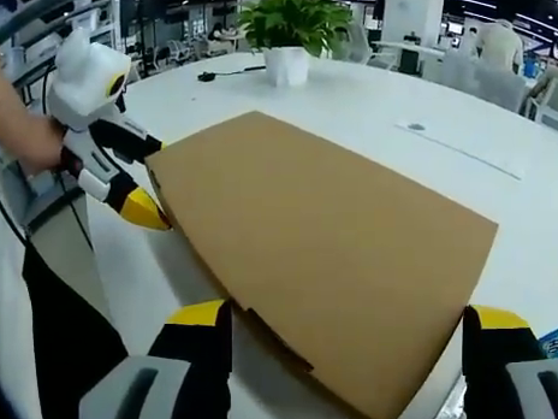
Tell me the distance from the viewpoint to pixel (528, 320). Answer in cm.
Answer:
13.8 cm
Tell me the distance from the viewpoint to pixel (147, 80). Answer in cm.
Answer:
126.0 cm
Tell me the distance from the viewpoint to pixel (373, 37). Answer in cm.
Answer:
408.0 cm
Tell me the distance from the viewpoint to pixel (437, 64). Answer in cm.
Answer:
210.5 cm
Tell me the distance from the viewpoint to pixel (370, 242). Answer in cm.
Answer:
13.1 cm
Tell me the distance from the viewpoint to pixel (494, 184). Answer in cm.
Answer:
29.7 cm
